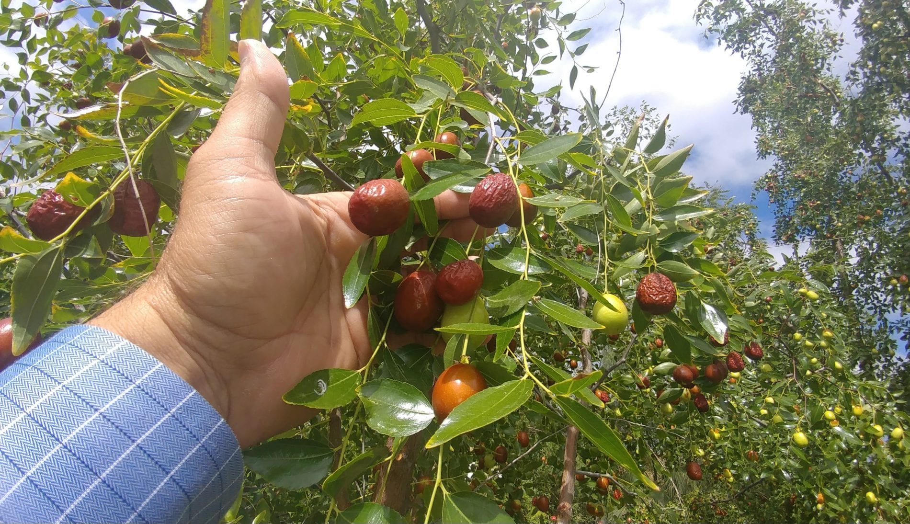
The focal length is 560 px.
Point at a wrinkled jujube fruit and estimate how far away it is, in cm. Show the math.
Location: (55, 216)
Endpoints: (26, 216), (97, 215)
Apparent size = √((97 − 26)² + (216 − 215)²) = 71 px
True size ≈ 3.1 cm
Distance from the camera = focal length × true size ÷ apparent size = 560 × 3.1 ÷ 71 = 24.5 cm
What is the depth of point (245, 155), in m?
0.25
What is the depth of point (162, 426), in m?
0.23
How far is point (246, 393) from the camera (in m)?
0.27
